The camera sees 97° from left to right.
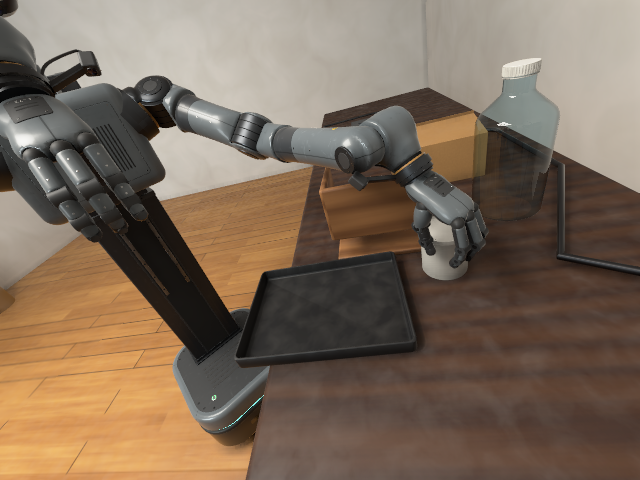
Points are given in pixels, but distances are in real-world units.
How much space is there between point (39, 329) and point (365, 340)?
2.827 meters

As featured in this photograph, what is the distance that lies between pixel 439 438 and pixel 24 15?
4.839m

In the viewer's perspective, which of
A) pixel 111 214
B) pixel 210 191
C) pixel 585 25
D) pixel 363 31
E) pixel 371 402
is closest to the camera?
pixel 111 214

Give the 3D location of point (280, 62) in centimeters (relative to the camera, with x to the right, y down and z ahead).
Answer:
(-42.2, -189.8, 303.5)

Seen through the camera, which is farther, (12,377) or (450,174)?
(12,377)

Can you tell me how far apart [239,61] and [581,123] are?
10.108 feet

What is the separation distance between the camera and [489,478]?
320mm

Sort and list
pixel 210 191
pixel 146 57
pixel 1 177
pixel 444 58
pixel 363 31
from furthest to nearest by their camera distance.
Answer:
pixel 210 191 > pixel 146 57 > pixel 363 31 > pixel 444 58 > pixel 1 177

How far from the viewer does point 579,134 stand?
1119 mm

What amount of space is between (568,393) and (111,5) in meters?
4.287

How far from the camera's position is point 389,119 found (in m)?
0.426

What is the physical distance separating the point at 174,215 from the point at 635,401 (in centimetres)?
382.2

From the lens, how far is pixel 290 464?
1.244 ft

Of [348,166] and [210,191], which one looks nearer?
[348,166]

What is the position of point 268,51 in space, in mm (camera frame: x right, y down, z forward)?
(-542, -1982, 2985)

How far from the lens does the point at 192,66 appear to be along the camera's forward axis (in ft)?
10.181

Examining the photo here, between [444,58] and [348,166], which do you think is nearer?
[348,166]

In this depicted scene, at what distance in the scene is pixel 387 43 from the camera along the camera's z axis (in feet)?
9.475

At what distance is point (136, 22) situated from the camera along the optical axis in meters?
2.907

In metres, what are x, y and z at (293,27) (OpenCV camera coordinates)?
(-0.267, -2.139, 2.857)

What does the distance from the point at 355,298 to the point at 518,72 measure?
0.532m

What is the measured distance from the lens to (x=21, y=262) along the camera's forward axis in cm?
307.9

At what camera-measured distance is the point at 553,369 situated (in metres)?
0.393
